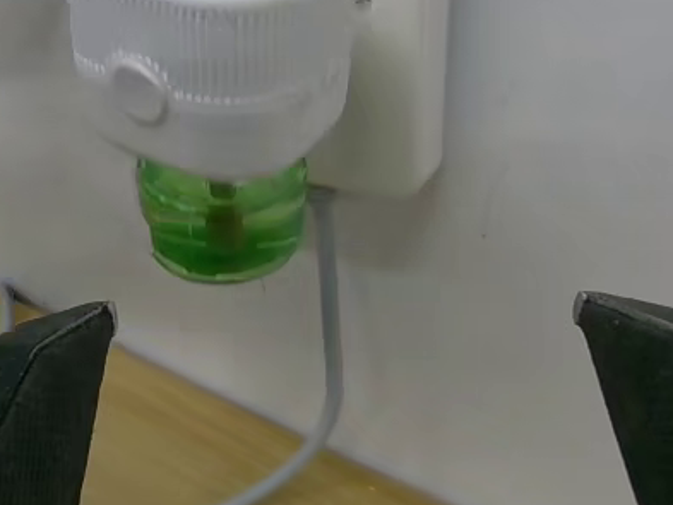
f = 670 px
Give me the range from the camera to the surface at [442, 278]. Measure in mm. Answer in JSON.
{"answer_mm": 226}
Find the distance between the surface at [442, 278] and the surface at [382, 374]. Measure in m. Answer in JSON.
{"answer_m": 0.061}
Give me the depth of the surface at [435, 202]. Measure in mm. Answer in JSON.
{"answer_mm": 211}
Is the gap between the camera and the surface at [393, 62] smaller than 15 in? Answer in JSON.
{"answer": true}
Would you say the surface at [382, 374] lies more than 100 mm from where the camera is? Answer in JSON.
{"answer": true}
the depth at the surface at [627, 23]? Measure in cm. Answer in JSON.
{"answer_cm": 16.3}
